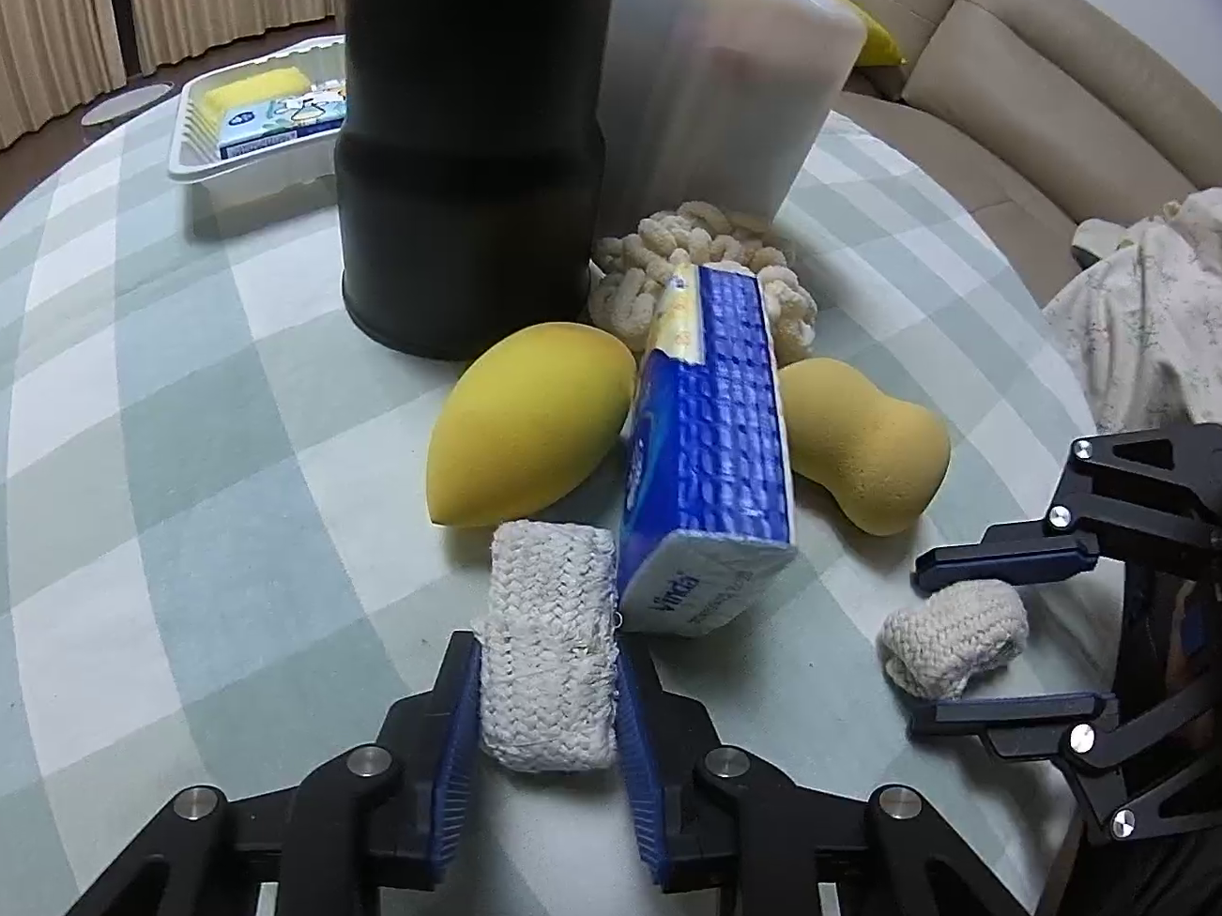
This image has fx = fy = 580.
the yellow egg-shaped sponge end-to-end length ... 5.8 centimeters
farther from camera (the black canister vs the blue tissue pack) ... the black canister
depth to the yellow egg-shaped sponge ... 11.9 centimeters
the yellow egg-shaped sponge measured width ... 3.6 centimeters
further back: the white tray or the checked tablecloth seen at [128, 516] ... the white tray
